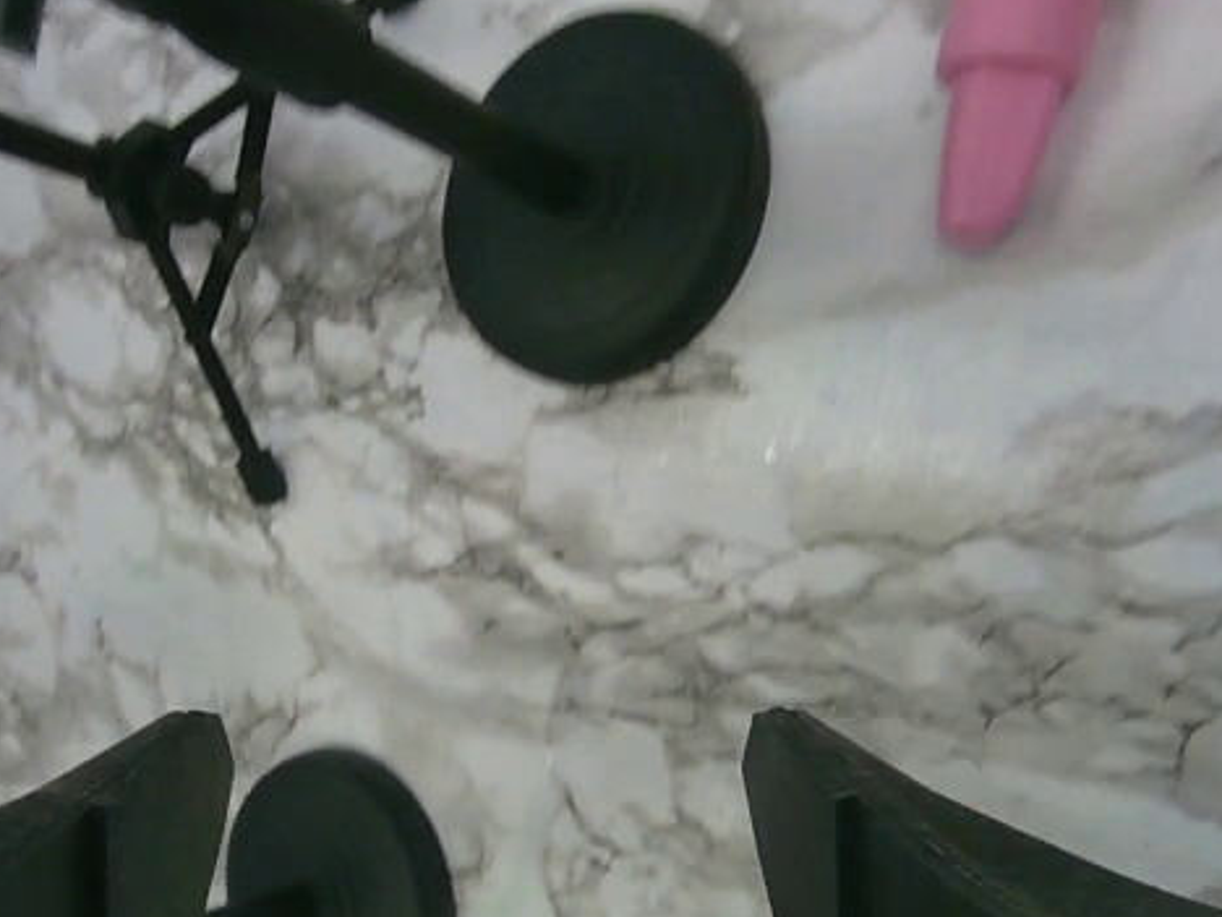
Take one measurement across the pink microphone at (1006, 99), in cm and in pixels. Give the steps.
Actual size ≈ 2.6 cm
Opposite edges: (943, 82), (1059, 114)
Size in pixels = sqrt((1059 - 943)^2 + (114 - 82)^2) = 120 px
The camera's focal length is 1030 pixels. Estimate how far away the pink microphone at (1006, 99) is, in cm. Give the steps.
Depth = focal length * actual size / size in pixels = 1030 * 2.6 / 120 = 22.3 cm
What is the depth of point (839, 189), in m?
0.271
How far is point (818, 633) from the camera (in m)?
0.275
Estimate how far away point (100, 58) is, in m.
0.488
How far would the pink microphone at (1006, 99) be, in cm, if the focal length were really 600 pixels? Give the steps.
Depth = focal length * actual size / size in pixels = 600 * 2.6 / 120 = 13.0 cm
